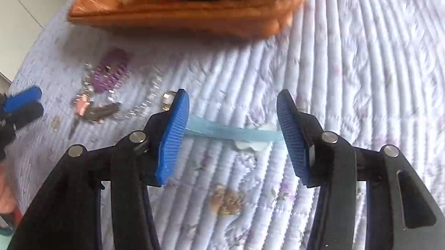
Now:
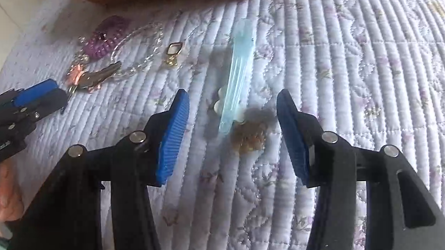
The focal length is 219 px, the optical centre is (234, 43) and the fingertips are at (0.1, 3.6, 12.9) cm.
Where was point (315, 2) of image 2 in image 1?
[321, 60]
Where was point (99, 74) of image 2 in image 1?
[102, 110]
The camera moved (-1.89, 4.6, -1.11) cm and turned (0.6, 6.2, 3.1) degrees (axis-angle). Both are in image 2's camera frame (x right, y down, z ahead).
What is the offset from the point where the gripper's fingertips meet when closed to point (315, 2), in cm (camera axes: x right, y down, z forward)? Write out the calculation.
Same point in image 1: (321, 60)
Lens distortion: small
Corrected for the turn = (321, 60) rotated by (-0.6, -6.2, -3.1) degrees = (295, 58)
Disparity in y = 58 - 2 = 56 px
Pixels from centre = 58 - 43 = 15 px
Depth = (focal length × move down - pixels from centre × move ahead) / disparity = (219 × 4.6 - 15 × (-1.11)) / 56 = (1007.4 - (-16.65)) / 56 = 1024.05 / 56 = 18.3 cm
Right of the camera ≈ 7.2 cm
Down from the camera ≈ -3.7 cm
From the fingertips = (right, down, depth) - fingertips = (7.2, -3.7, 18.3) - (0.1, 3.6, 12.9) = (7.1, -7.3, 5.4) cm
Between the fingers? no
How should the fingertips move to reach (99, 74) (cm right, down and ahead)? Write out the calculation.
Same point in image 1: (102, 110)
Lens distortion: too large to triangulate
Depth ≈ 17.1 cm
Right of the camera ≈ -12.4 cm
Down from the camera ≈ 2.8 cm
From the fingertips = (right, down, depth) - fingertips = (-12.4, 2.8, 17.1) - (0.1, 3.6, 12.9) = (-12.5, -0.8, 4.2) cm
Between the fingers? no
